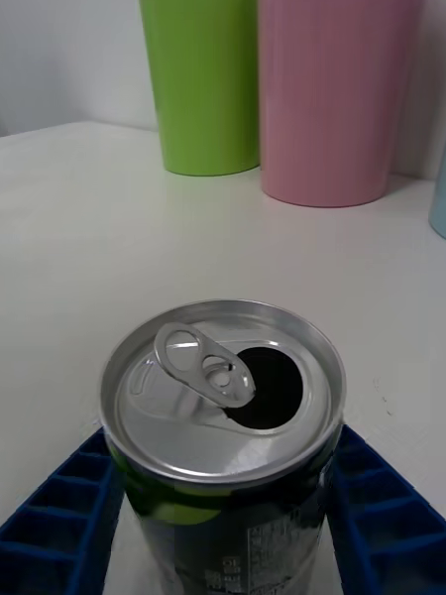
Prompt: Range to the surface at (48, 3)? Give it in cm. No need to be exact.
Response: About 82cm

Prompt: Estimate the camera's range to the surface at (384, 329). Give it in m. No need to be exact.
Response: About 0.25m

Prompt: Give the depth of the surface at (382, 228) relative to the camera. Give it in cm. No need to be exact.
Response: About 38cm

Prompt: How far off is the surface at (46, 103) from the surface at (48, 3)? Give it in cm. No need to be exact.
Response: About 25cm

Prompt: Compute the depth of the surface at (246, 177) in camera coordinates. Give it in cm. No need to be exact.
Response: About 53cm

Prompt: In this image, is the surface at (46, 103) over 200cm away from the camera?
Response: No

